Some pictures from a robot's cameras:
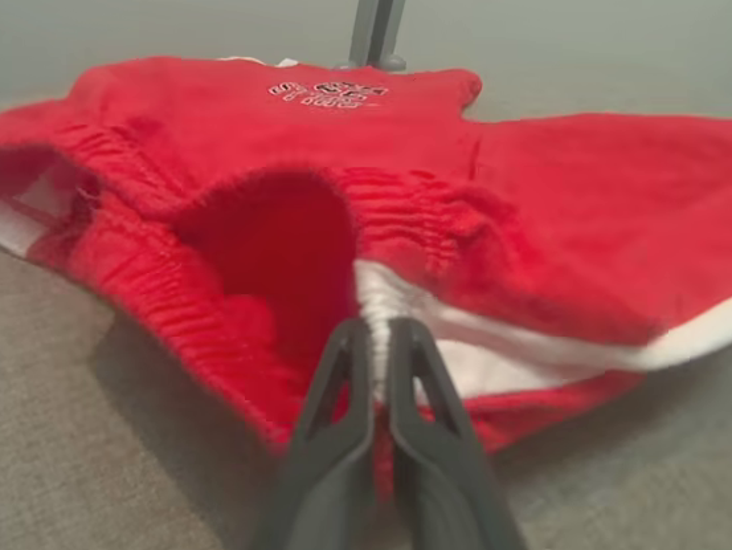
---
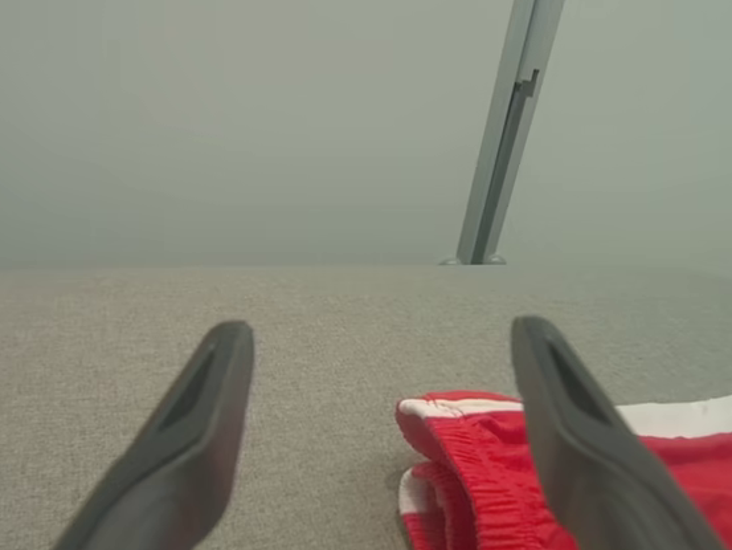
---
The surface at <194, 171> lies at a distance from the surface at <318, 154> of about 0.143 m.
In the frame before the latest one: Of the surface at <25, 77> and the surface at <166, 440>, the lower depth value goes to the surface at <166, 440>.
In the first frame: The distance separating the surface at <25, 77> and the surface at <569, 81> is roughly 0.453 m.
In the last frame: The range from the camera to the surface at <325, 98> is 0.745 m.
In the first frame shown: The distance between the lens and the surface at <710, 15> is 1.072 m.
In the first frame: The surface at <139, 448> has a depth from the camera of 0.160 m.
